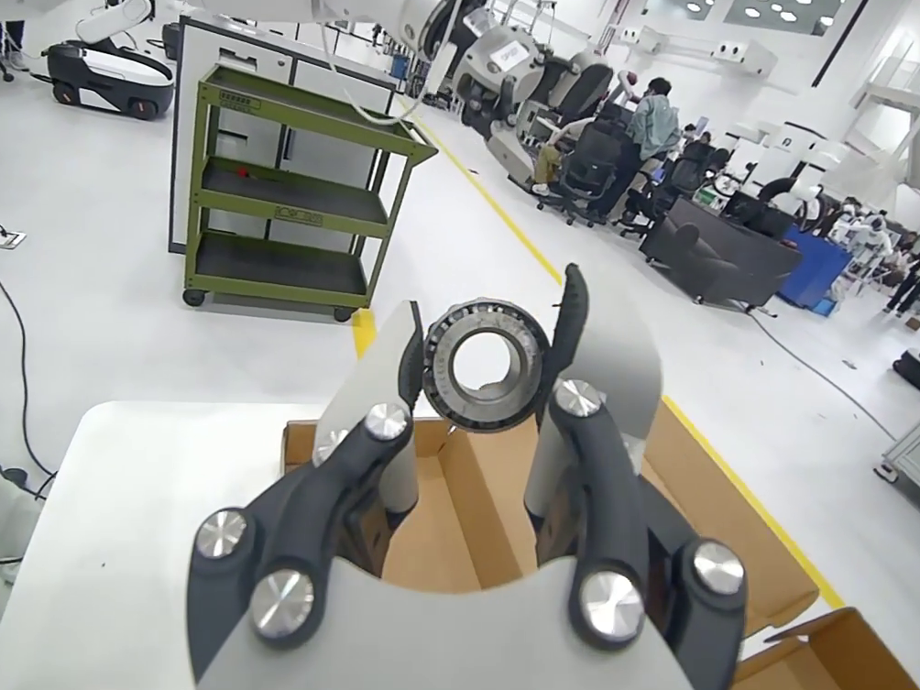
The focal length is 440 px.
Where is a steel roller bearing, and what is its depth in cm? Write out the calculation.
Pixel: (503, 403)
Opposite edges: (474, 431), (494, 300)
Apparent size = √((494 - 474)² + (431 - 300)²) = 133 px
True size ≈ 3.6 cm
Distance from the camera = focal length × true size / apparent size = 440 × 3.6 / 133 = 11.9 cm
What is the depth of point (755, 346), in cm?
308.8
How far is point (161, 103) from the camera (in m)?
2.631
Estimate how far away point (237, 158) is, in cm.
157.0
